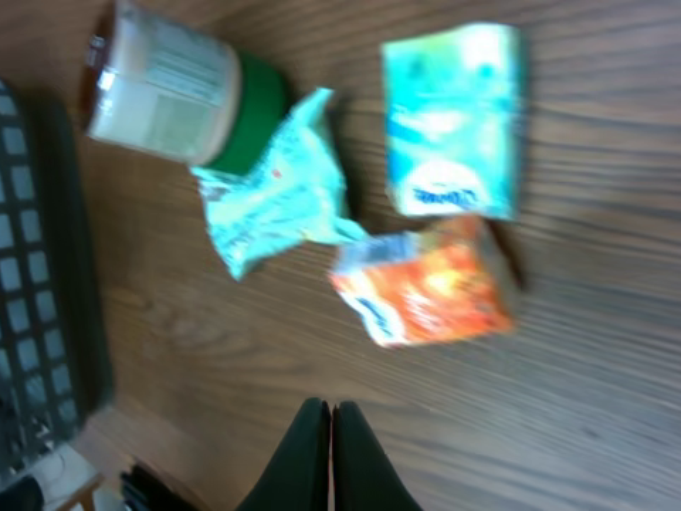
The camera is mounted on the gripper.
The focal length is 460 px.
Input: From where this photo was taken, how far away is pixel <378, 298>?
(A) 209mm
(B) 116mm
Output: A
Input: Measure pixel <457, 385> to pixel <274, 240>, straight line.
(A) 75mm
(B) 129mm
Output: B
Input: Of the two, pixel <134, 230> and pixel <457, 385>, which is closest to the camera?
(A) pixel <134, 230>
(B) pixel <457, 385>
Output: B
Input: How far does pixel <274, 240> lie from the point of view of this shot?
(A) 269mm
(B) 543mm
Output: A
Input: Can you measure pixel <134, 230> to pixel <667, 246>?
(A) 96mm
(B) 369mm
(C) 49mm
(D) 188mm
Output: B
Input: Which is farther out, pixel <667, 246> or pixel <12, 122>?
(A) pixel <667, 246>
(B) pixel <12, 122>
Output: B
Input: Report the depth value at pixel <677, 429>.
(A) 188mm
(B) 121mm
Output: A
